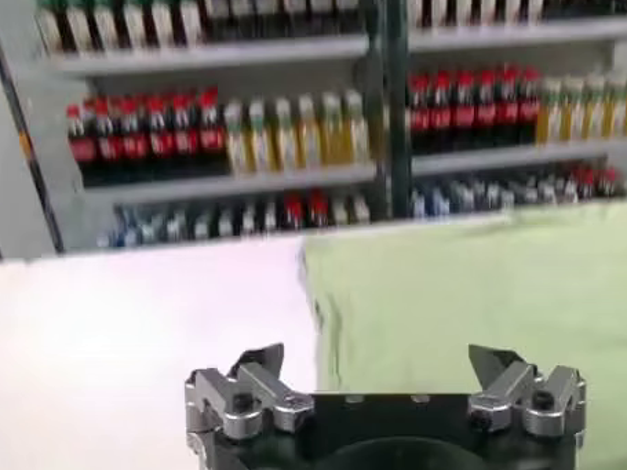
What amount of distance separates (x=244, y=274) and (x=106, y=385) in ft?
0.54

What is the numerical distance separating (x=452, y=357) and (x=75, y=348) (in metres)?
0.30

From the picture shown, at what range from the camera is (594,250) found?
1.435ft

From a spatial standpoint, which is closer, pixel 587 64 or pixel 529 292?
pixel 529 292

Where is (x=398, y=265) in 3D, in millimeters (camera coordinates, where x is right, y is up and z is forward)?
(87, -31, 452)

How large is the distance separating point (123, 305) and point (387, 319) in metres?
0.25

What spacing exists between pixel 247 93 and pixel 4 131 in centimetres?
102.3

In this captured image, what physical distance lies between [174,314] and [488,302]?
277 millimetres

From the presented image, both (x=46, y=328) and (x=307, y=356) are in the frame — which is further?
(x=46, y=328)

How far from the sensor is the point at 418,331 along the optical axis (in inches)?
14.04

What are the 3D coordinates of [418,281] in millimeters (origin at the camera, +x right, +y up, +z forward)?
(99, -44, 421)

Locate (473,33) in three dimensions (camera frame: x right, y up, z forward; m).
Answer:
(0.422, 0.529, 1.170)

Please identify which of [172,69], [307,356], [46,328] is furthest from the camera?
[172,69]

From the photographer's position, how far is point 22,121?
1.21 metres

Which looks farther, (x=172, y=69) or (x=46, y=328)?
(x=172, y=69)

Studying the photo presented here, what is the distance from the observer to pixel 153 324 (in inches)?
15.99

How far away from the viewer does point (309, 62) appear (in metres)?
1.30

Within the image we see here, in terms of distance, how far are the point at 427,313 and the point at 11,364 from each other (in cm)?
33.8

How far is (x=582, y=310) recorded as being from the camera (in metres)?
0.36

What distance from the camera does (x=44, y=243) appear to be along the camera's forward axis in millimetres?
1847

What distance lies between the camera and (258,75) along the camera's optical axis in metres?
1.30

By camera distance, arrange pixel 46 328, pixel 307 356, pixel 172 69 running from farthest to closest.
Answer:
pixel 172 69
pixel 46 328
pixel 307 356

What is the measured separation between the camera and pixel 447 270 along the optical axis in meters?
0.43
